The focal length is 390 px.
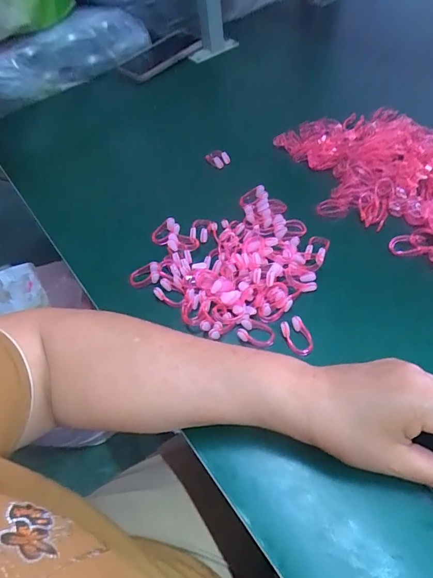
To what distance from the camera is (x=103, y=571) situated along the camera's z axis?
22.3cm

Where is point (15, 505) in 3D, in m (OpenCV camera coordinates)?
(-0.116, 0.125, 0.224)

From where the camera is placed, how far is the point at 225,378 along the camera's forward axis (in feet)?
0.927

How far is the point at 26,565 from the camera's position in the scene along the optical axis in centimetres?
19.5

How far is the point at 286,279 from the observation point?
400 millimetres

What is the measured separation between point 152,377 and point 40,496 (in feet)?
0.338

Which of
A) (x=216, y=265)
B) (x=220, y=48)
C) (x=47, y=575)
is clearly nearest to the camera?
(x=47, y=575)

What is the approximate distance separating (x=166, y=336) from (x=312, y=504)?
0.546 ft

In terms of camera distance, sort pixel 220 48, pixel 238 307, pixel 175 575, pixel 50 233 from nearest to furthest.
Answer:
1. pixel 175 575
2. pixel 238 307
3. pixel 220 48
4. pixel 50 233

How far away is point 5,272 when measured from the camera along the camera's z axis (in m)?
0.845

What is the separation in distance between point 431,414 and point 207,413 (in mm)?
148

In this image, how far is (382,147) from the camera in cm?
50.7

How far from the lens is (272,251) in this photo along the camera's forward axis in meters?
0.412

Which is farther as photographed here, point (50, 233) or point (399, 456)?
point (50, 233)

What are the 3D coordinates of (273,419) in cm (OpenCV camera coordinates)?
(4.1, 9.2, 27.6)

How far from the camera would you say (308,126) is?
1.890ft

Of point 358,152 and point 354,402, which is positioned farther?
point 358,152

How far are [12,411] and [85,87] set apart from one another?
72.4 centimetres

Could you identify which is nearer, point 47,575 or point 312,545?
point 47,575

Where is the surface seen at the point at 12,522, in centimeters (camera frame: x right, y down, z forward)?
(-11.3, 12.9, 21.5)

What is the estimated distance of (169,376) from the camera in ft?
0.948

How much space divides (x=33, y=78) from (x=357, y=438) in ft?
2.270

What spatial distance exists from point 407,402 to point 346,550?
117 mm
